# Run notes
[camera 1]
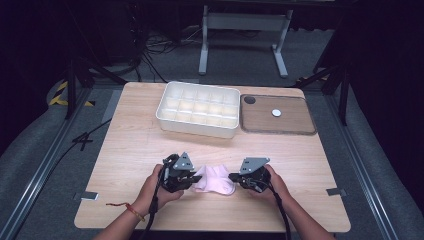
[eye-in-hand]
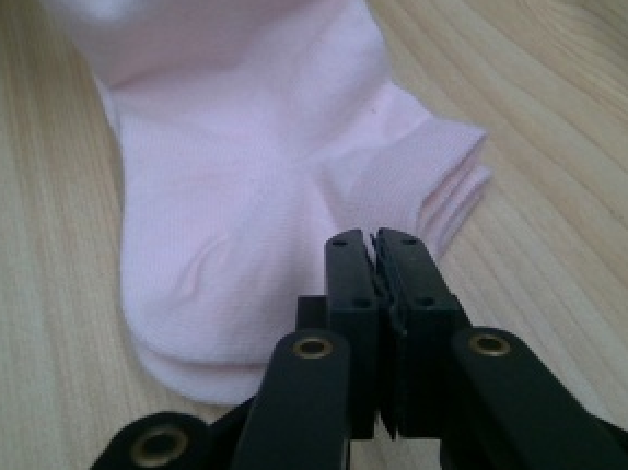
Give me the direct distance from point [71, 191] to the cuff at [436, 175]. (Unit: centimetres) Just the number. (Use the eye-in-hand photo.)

10

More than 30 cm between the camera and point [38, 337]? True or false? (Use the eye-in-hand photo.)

false

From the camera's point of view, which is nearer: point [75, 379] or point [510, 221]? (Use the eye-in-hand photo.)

point [75, 379]

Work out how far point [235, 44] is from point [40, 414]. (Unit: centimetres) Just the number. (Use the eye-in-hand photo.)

10

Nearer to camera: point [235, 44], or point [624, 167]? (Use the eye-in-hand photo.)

point [235, 44]

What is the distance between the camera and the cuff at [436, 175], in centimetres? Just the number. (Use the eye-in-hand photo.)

11

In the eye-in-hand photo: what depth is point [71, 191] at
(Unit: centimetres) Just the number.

13

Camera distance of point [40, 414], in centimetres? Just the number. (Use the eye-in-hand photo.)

10

